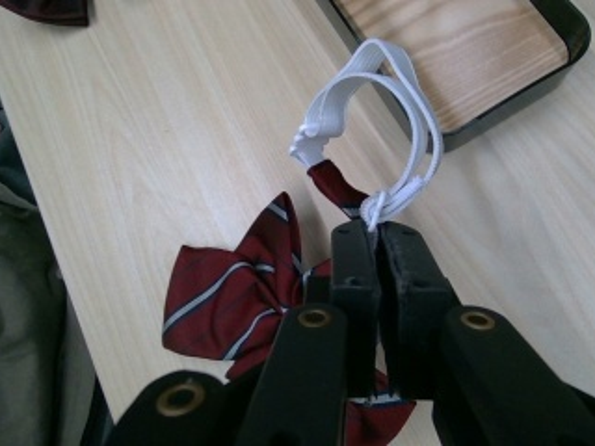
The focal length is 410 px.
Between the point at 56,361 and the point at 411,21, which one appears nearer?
the point at 411,21

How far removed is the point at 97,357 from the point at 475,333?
0.810 ft

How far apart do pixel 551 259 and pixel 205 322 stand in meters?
0.188

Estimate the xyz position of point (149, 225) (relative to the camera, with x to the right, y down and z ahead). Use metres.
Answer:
(-0.091, 0.002, 0.261)

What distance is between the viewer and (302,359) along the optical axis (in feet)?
0.199

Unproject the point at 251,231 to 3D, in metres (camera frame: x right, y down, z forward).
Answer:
(-0.025, 0.005, 0.230)

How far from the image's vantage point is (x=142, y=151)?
0.271m

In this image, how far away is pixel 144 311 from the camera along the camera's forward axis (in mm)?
252

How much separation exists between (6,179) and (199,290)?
23.6 centimetres

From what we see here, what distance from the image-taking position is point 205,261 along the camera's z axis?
23.9cm

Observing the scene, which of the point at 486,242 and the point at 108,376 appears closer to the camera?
the point at 486,242

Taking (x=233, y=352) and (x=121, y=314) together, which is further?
(x=121, y=314)

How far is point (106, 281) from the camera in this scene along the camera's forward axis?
0.857 ft

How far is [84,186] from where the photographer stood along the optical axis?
27.7 cm

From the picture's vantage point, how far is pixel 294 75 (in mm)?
253

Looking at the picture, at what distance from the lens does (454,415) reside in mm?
63

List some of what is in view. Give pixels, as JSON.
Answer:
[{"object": "red striped bow tie", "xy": [225, 296]}]

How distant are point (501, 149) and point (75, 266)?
0.878 feet
